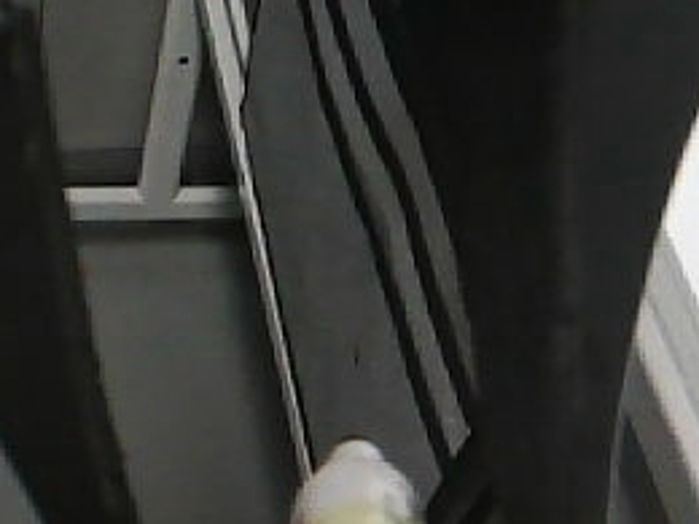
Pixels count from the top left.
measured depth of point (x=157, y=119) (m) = 1.22
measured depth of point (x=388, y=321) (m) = 0.63
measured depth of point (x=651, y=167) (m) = 0.13
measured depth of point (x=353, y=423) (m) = 0.68
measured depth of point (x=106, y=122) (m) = 1.23
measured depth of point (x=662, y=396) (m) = 0.32
